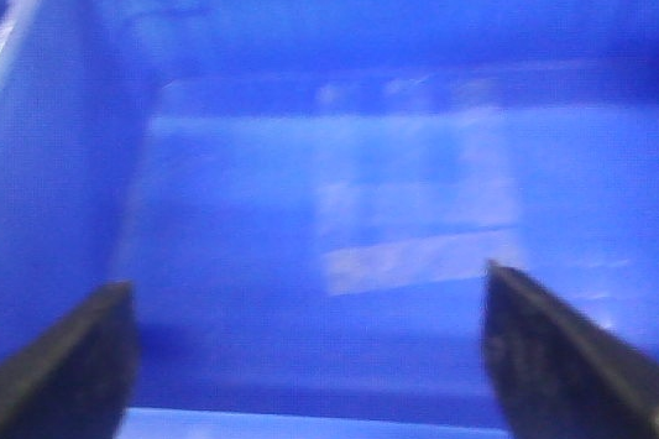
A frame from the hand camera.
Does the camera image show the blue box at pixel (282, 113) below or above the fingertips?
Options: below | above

above

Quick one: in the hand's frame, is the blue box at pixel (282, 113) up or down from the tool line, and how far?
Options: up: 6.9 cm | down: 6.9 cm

down: 6.9 cm

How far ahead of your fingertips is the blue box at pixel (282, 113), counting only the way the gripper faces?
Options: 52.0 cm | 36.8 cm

36.8 cm

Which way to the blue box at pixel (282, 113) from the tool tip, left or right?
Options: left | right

left

